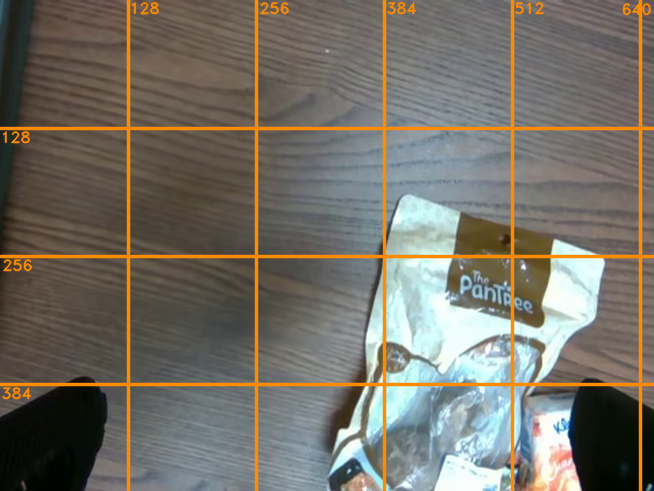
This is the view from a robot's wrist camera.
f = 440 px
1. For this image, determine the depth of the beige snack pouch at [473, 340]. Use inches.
11.3
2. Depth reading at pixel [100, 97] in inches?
11.1
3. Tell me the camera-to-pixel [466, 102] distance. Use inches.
11.6
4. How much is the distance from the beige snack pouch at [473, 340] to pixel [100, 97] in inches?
11.3
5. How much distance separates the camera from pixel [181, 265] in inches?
11.8
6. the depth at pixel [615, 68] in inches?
11.7
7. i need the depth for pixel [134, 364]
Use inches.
12.0
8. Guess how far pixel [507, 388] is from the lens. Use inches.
11.8
